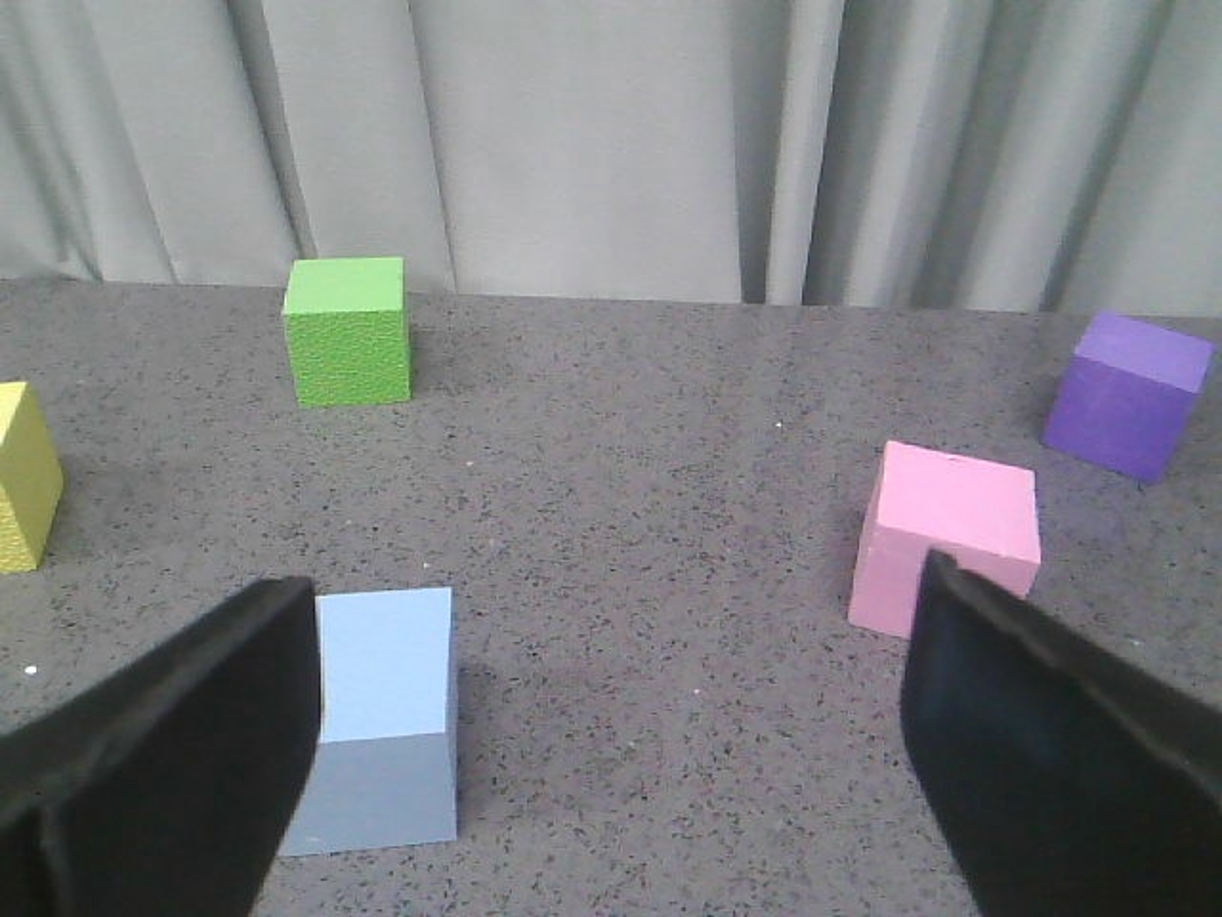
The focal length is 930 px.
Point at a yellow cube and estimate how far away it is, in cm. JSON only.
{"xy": [23, 472], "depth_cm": 41.2}
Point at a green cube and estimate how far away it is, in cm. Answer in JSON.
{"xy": [348, 329], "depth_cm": 49.8}
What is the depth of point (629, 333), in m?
0.604
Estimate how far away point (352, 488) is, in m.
0.470
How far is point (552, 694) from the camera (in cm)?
37.4
